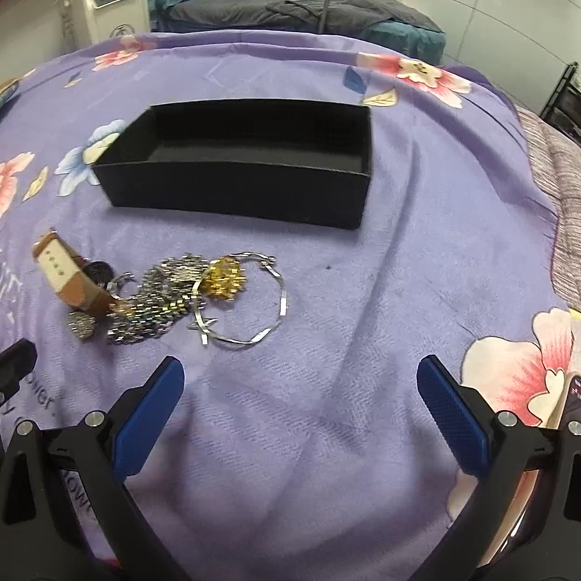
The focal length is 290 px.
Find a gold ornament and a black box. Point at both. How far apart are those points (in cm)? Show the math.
Gold ornament: at (224, 279), depth ≈ 14.9 cm
Black box: at (217, 175), depth ≈ 15.5 cm
Offset in the image plane ≈ 6.0 cm
Depth offset = 15.5 − 14.9 = 0.6 cm
Straight-line distance = √(offset in the image plane² + depth offset²) = √(6.0² + 0.6²) = 6.0 cm
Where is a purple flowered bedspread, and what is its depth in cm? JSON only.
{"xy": [300, 457], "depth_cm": 10.6}
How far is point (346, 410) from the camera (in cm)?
11.6
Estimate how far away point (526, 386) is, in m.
0.114
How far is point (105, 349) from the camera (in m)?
0.133
